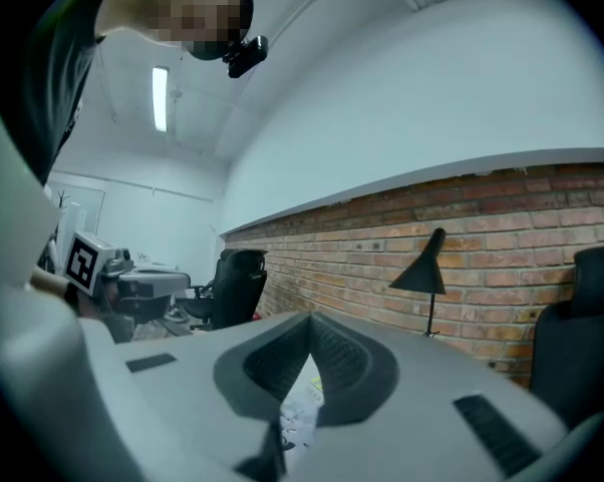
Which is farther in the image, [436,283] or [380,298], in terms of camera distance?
[380,298]

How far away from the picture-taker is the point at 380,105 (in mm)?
478

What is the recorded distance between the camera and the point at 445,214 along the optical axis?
15.92 inches

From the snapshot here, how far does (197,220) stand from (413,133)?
11.611ft

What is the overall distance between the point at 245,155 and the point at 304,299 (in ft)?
7.82

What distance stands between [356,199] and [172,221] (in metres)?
3.36

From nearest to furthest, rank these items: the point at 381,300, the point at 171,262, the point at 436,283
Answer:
the point at 436,283 → the point at 381,300 → the point at 171,262

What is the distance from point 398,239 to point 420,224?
104mm

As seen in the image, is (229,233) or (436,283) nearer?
(436,283)

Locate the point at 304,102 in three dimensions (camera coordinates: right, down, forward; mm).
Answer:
(9, -1160, 991)

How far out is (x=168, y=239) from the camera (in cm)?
241.9

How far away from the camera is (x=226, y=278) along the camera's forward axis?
0.73 metres

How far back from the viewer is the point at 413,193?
502mm

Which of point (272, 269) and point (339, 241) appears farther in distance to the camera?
point (272, 269)

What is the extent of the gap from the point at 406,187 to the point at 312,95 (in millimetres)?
1088

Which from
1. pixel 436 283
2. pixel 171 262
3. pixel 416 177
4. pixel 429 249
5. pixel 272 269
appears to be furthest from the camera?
pixel 171 262

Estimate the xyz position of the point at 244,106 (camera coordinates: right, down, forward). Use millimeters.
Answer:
(-874, -1960, 1692)

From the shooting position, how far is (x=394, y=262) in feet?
1.78

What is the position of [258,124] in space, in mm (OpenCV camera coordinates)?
(-720, -1854, 2008)

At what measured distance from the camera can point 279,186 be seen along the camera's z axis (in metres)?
1.07

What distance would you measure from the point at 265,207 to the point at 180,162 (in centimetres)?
301.8

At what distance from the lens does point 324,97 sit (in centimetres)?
79.2

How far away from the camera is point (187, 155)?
2617 millimetres
